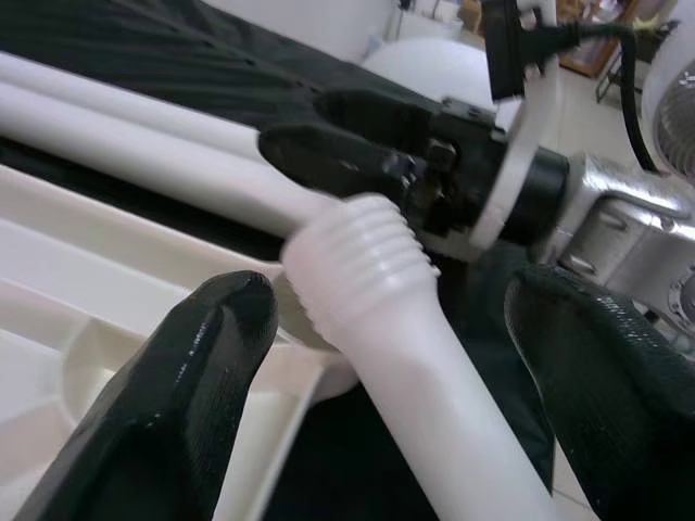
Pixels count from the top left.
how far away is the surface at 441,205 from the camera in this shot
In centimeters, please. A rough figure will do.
18 centimeters or so.
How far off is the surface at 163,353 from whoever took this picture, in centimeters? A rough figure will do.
Close to 6 centimeters.
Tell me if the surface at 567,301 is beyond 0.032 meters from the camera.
yep
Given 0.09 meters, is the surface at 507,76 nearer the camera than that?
nope
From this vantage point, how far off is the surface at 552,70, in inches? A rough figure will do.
Roughly 6 inches from the viewpoint.
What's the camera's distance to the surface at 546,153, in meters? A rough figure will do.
Roughly 0.18 meters from the viewpoint.
